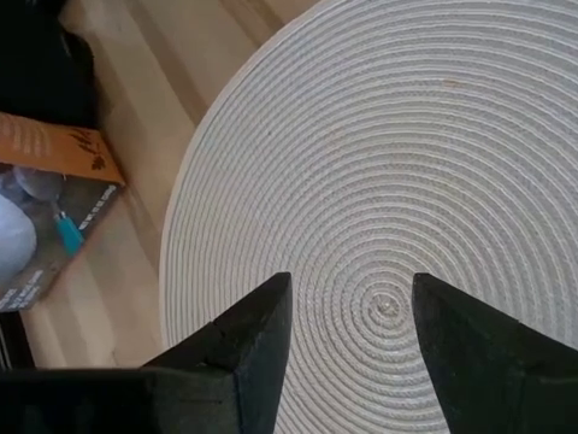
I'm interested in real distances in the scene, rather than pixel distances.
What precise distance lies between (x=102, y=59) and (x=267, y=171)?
0.754 ft

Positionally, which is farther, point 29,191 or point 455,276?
point 29,191

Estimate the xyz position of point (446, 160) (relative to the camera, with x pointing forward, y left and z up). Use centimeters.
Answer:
(19.1, -7.9, 2.8)

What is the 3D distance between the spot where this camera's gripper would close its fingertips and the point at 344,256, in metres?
0.11

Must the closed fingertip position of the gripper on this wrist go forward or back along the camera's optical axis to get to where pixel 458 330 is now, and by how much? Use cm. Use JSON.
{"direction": "back", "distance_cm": 3.3}

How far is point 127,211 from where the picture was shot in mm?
342

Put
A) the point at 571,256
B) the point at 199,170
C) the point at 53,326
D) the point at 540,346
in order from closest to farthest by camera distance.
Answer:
the point at 540,346
the point at 571,256
the point at 199,170
the point at 53,326

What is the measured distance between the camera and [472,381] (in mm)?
71

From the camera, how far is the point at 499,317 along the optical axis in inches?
2.88

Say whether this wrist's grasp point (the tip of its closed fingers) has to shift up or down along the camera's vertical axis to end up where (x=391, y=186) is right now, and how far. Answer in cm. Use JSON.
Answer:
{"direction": "up", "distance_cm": 3.7}

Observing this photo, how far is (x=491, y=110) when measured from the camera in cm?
18.0

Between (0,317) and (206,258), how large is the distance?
0.977 feet

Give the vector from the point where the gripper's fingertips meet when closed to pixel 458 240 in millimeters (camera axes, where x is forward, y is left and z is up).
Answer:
(77, -65, 9)

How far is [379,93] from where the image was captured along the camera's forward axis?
213 millimetres

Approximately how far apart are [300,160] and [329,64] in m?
0.06

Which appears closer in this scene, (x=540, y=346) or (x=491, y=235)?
(x=540, y=346)

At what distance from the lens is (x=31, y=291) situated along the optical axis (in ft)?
1.30

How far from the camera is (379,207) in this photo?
0.687ft

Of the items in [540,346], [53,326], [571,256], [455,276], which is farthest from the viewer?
[53,326]

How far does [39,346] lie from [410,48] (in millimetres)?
447

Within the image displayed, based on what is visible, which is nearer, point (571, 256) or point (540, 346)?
point (540, 346)

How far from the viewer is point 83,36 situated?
15.58 inches

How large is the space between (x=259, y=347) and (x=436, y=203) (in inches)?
5.85

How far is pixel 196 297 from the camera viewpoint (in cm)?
28.6

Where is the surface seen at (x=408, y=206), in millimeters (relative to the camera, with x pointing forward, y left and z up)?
(201, -63, 5)

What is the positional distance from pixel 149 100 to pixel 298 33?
5.85 inches

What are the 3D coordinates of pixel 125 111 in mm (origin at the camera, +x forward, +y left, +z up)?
(350, 141, 92)
